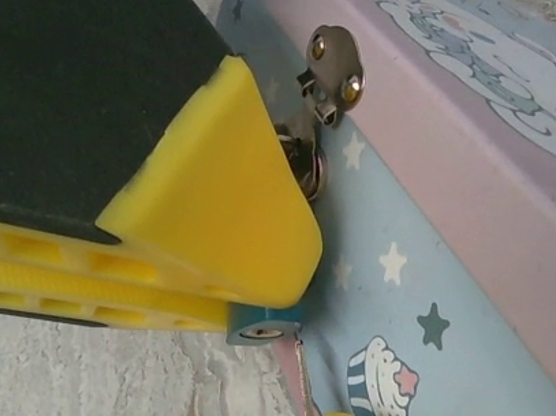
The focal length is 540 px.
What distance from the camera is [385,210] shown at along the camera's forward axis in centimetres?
9.5

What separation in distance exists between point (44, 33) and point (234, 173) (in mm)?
31

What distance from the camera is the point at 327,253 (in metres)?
0.11

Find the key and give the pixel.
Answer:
(306,385)

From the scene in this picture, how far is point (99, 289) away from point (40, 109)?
0.04 meters

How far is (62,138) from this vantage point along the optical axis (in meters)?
0.07

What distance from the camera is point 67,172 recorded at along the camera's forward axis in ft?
0.23

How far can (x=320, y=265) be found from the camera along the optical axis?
0.11 meters

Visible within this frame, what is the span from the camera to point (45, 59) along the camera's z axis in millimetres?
73

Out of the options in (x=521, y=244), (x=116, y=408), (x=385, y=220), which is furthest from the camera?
(x=116, y=408)

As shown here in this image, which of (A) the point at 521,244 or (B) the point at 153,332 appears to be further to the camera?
(B) the point at 153,332

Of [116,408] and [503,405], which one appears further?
[116,408]

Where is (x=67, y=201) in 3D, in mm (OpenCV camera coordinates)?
(-26, -1, 67)

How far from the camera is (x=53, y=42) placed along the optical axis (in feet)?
0.24

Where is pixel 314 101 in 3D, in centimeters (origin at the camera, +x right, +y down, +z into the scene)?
(0.8, -2.2, 11.0)

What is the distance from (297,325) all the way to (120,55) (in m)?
0.06

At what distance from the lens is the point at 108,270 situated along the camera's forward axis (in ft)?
0.28
